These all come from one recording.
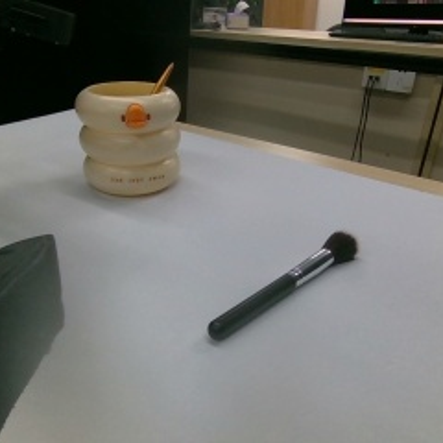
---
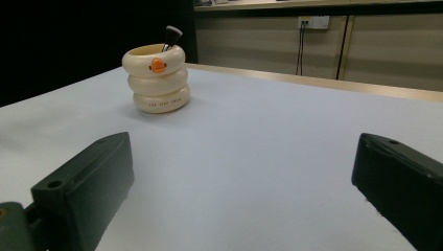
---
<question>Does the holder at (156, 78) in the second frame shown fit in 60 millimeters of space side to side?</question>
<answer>No.</answer>
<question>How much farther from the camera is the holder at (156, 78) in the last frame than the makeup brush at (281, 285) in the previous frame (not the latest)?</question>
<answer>81 millimeters.</answer>
